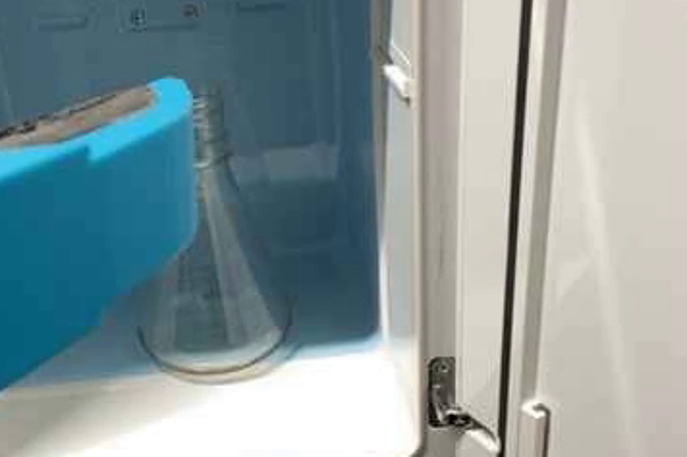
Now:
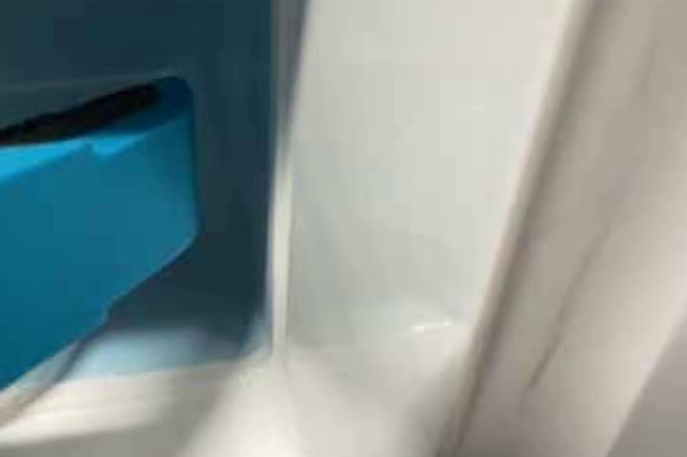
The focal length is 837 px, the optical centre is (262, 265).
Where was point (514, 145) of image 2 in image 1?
[416, 200]
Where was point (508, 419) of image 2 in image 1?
[435, 283]
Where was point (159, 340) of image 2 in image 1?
[331, 346]
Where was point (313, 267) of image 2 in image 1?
[392, 280]
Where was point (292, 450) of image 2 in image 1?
[391, 378]
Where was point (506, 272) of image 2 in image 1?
[422, 233]
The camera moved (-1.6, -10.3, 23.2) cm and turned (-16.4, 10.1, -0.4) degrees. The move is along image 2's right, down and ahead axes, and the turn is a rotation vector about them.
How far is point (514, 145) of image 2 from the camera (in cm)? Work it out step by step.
Match in image 1: (416, 200)
Lens distortion: small
With the camera's turn undone = (416, 200) rotated by (16.4, -10.1, 0.4) degrees = (272, -50)
Disparity in x = 272 - 514 = -242 px
Pixels from centre = 272 - 262 = 10 px
Depth = (focal length × move right - pixels from centre × move ahead) / disparity = (837 × (-1.6) - 10 × 23.2) / (-242) = (-1339.2 - 232) / (-242) = -1571.2 / (-242) = 6.5 cm
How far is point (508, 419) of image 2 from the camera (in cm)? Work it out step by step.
Match in image 1: (435, 283)
Lens distortion: small
With the camera's turn undone = (435, 283) rotated by (16.4, -10.1, 0.4) degrees = (288, 40)
Disparity in y = 40 - 419 = -379 px
Pixels from centre = 40 - 265 = -225 px
Depth = (focal length × move down - pixels from centre × move ahead) / disparity = (837 × (-10.3) - (-225) × 23.2) / (-379) = (-8621.1 - (-5220)) / (-379) = -3401.1 / (-379) = 9.0 cm
